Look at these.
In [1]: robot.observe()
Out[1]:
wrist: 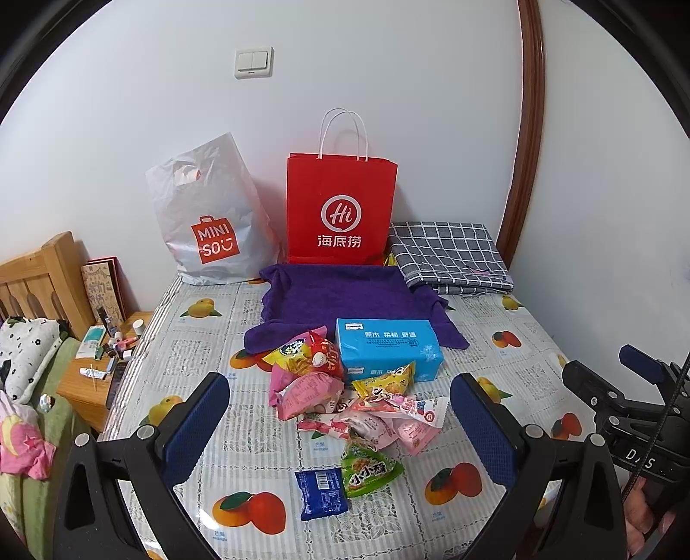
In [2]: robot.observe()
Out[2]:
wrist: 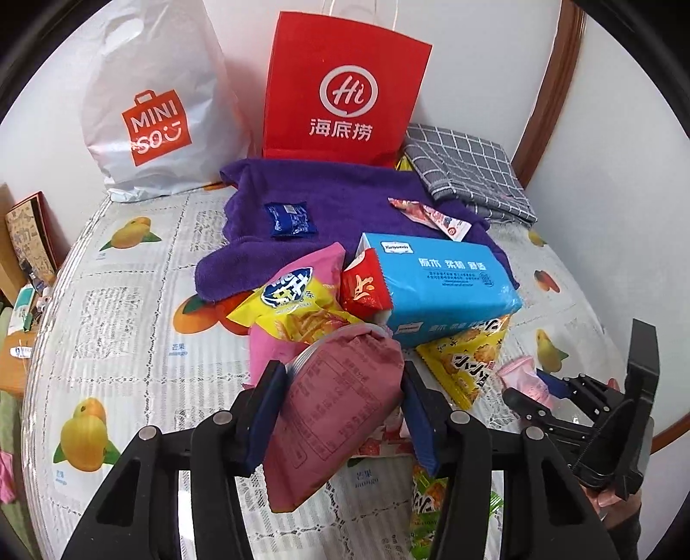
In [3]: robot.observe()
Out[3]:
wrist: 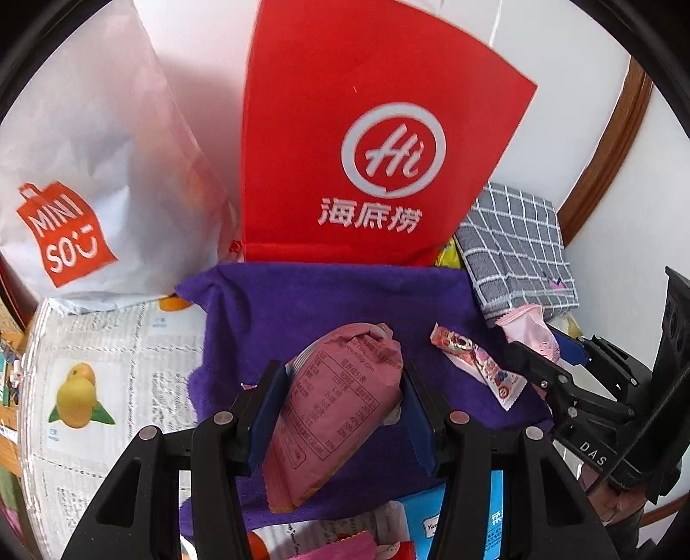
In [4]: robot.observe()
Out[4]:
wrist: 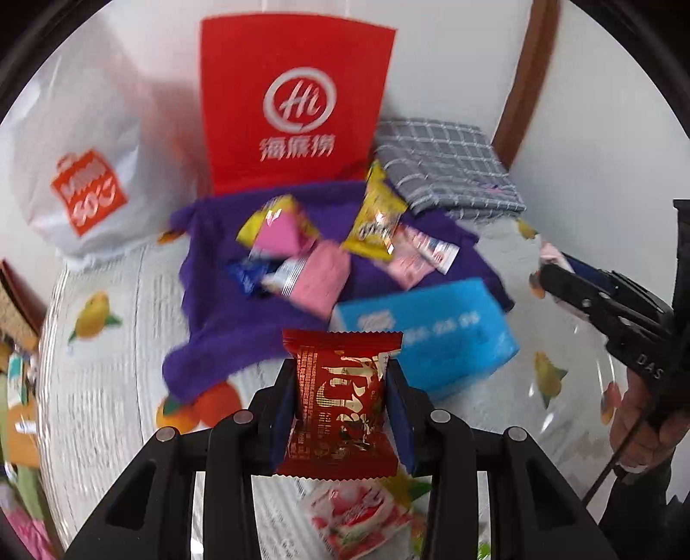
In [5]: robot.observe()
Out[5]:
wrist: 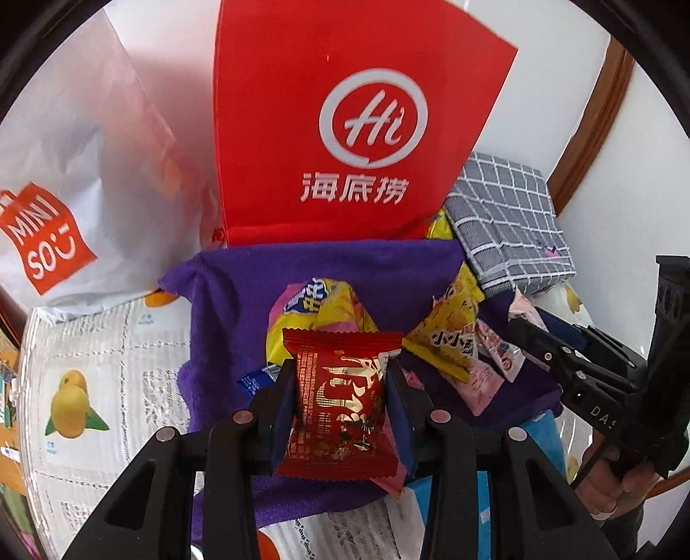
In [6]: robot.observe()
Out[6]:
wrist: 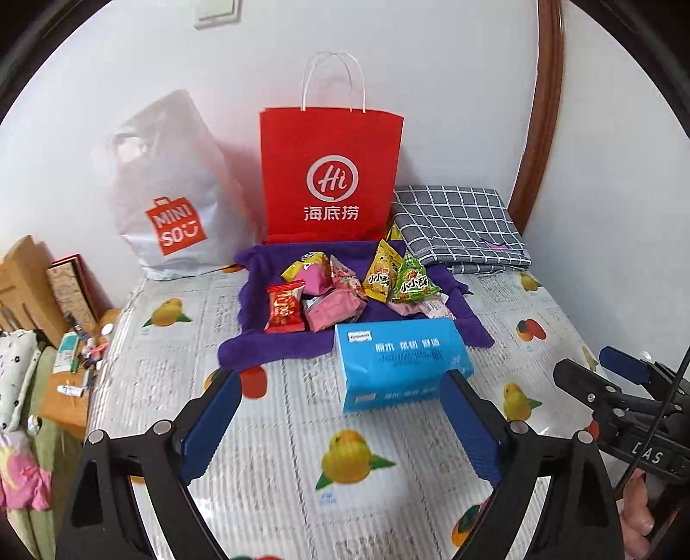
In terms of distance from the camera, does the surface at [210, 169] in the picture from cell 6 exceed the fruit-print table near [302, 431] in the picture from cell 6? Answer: Yes.
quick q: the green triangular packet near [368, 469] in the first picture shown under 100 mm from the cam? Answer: No.
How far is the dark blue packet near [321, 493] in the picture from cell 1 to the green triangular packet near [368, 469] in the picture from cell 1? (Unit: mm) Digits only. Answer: 59
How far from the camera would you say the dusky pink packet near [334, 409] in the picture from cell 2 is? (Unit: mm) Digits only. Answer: 91
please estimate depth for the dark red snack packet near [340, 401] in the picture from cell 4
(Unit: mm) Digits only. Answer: 103
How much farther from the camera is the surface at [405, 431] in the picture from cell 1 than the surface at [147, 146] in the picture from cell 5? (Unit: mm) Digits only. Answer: 172
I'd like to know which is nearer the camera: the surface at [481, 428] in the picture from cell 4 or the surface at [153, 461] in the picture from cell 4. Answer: surface at [153, 461] in the picture from cell 4
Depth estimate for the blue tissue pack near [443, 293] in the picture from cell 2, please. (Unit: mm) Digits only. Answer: 198
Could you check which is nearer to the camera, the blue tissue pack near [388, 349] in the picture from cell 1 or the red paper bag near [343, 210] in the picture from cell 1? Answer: blue tissue pack
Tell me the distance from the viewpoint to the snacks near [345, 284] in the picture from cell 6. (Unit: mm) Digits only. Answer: 381
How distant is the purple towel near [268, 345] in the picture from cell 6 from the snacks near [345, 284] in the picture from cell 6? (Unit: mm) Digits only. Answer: 141
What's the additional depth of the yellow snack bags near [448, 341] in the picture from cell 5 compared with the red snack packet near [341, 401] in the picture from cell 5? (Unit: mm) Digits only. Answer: 96
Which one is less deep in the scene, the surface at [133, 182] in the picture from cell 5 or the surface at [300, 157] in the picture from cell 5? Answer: surface at [133, 182] in the picture from cell 5
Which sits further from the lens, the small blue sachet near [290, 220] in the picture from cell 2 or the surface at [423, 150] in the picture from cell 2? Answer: surface at [423, 150] in the picture from cell 2
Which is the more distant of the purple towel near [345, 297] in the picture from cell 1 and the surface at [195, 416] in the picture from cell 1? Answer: purple towel near [345, 297] in the picture from cell 1
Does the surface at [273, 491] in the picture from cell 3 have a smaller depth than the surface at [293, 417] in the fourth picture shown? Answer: Yes.
